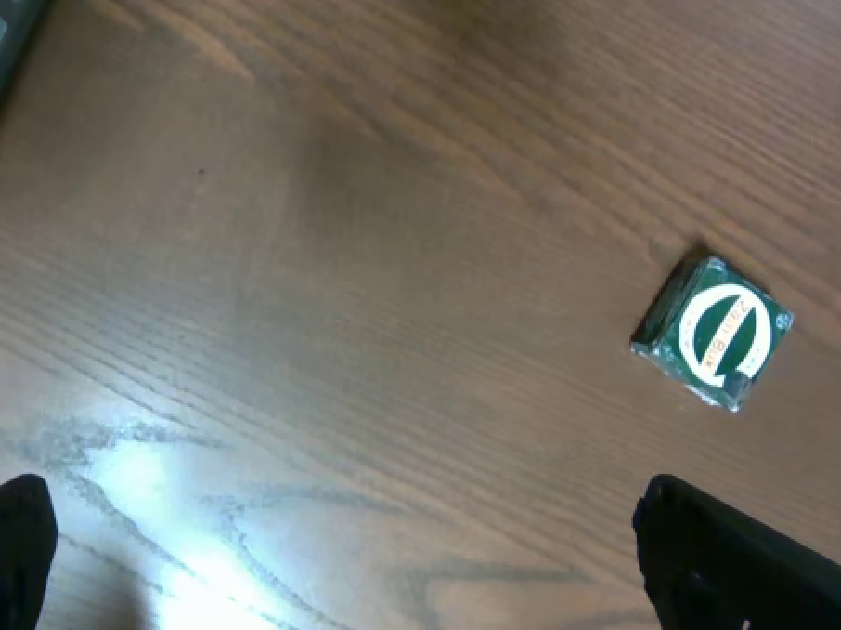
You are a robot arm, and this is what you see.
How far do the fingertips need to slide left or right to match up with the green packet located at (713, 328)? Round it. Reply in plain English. My estimate is 20 cm right.
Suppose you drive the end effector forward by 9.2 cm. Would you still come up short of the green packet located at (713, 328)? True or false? true
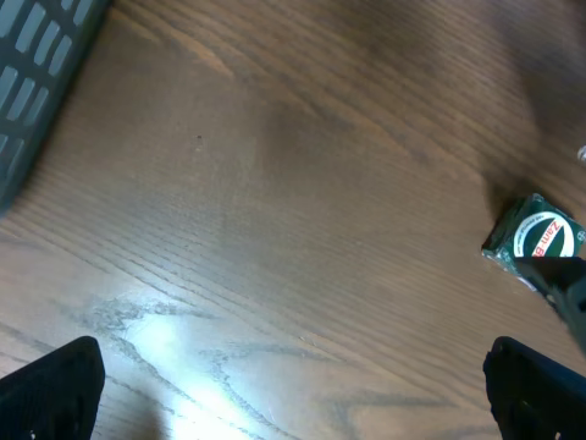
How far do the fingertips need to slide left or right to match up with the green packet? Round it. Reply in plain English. My estimate is 20 cm right.
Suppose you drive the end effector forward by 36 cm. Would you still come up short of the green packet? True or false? false
